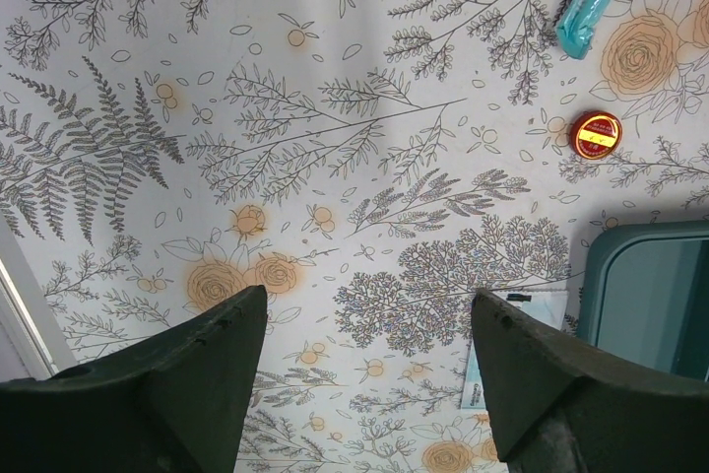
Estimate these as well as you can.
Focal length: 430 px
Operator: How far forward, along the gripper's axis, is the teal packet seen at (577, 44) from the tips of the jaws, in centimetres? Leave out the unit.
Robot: 12.9
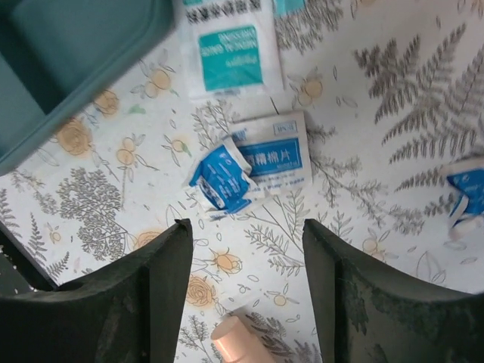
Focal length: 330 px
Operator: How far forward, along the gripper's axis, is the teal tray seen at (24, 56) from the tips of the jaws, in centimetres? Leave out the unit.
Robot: 11.8
